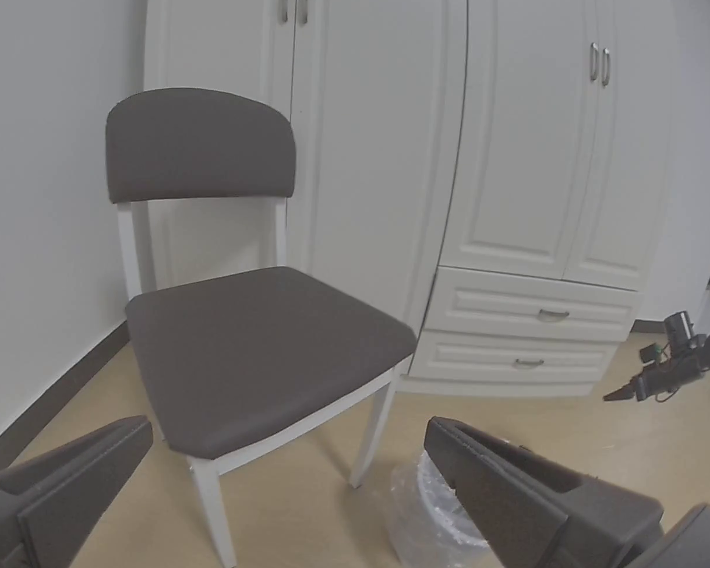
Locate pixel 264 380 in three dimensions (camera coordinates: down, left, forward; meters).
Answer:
(0.111, 0.100, 0.326)

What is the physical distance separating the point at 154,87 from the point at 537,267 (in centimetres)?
113.1

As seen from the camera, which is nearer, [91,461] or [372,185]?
[91,461]

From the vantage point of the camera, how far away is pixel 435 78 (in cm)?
61.7

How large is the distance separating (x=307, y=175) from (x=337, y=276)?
27.1cm

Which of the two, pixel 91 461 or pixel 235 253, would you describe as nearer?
pixel 91 461

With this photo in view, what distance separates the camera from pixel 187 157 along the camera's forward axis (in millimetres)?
449

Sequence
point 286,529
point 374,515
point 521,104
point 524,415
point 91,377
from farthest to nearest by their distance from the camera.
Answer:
point 524,415, point 91,377, point 521,104, point 374,515, point 286,529

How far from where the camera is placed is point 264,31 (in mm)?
543

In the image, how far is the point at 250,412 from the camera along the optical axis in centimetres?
28.0

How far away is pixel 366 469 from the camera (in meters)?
0.619

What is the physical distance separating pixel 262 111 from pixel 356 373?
52.3cm

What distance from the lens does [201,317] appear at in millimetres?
421

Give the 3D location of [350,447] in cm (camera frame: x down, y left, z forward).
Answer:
(42.8, -0.2, 74.8)

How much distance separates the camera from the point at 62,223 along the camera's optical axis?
561 millimetres

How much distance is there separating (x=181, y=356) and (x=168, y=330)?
0.072m

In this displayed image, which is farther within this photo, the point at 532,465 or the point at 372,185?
the point at 372,185

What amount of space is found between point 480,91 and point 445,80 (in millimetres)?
89

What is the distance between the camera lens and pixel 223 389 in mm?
299

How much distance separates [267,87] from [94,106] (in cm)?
56.9

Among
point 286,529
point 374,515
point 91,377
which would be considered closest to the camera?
point 286,529

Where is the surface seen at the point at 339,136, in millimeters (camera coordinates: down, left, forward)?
(-341, 26, 659)

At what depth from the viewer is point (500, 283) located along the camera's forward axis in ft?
2.674
